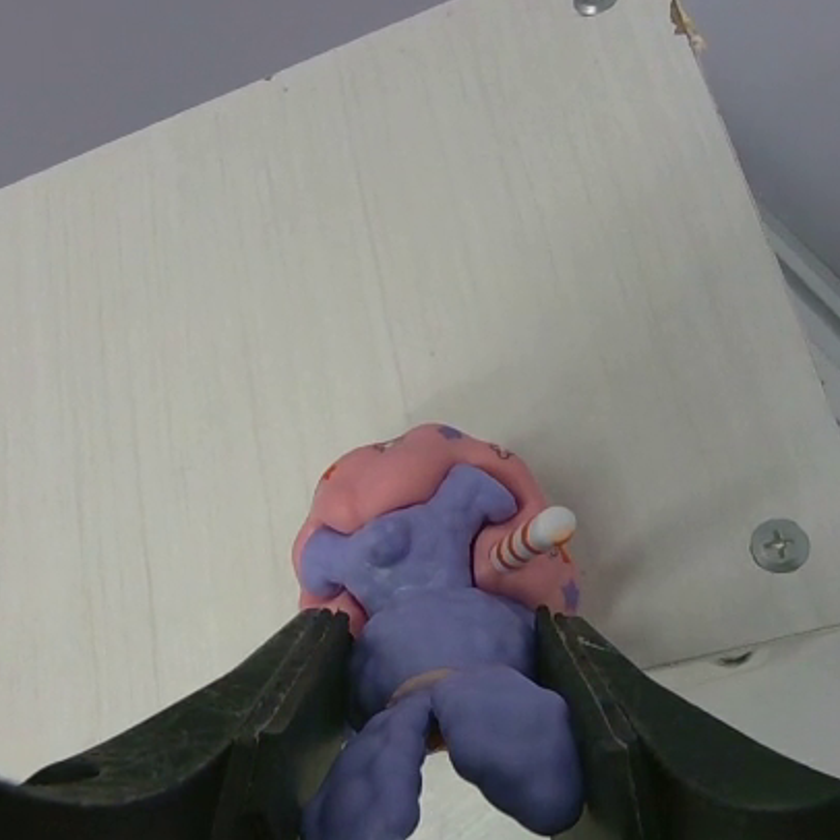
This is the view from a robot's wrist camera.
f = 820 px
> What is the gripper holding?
It is holding a purple rabbit-like figurine with long ears.
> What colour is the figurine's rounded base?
Pink
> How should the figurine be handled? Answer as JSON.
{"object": "figurine", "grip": "gentle but firm, around the sturdy body", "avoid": "pressing on the thin striped stick", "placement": "lower slowly onto a flat surface"}
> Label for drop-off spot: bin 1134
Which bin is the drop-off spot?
Bin 1134
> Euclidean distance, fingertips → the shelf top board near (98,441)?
About 12.8 cm
